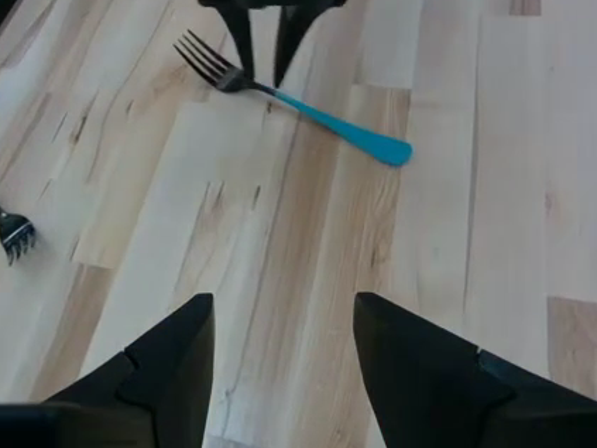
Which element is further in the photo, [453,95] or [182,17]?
[182,17]

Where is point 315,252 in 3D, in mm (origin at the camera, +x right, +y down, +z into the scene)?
(10, 18, 299)

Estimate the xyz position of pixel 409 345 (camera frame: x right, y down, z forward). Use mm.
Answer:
(19, 21, 80)

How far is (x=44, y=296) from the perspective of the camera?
0.296 metres

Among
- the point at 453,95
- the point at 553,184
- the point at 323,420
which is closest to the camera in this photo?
the point at 323,420

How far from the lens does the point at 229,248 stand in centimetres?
30.5

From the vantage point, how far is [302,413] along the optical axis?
25.5 centimetres

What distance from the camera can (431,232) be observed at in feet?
0.985

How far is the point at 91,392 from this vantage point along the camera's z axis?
0.058m

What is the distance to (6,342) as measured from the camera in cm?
28.3

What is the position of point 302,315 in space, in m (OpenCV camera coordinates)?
(0.002, 0.056, 0.280)

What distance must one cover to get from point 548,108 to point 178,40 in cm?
29.8

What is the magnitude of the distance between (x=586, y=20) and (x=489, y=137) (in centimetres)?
13.3

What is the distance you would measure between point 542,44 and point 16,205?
0.418 m

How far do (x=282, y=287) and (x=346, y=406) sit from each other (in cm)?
7.9

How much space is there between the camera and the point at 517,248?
0.292 meters

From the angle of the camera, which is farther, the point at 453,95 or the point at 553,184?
the point at 453,95

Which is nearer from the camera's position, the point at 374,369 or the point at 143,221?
the point at 374,369

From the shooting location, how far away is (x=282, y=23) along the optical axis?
0.292 metres

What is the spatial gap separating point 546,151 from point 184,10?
1.061 feet

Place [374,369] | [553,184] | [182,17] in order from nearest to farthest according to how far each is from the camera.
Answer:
[374,369]
[553,184]
[182,17]

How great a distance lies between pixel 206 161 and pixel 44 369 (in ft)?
0.593

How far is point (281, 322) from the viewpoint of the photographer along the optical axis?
27.9 cm
